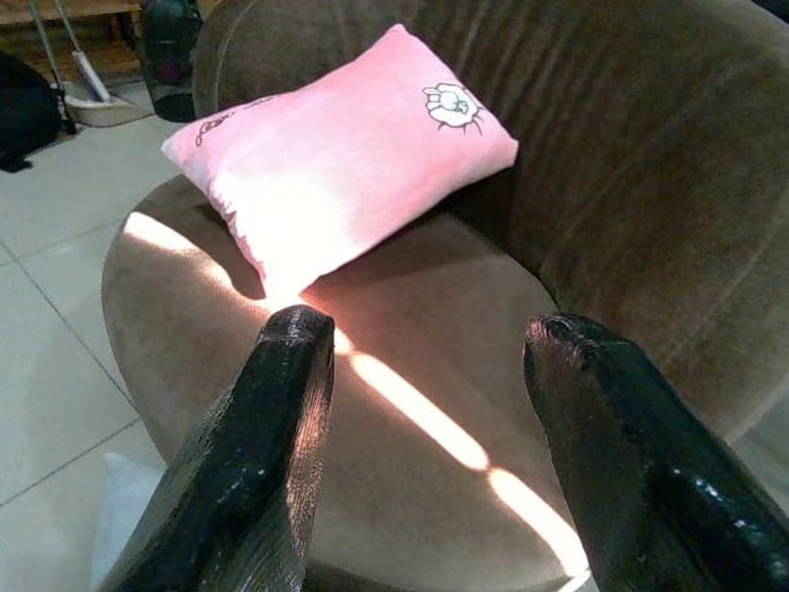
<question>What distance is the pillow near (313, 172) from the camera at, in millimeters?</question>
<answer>It's roughly 557mm from the lens.</answer>
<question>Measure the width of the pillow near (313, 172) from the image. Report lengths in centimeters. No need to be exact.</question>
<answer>The pillow near (313, 172): about 22cm.</answer>
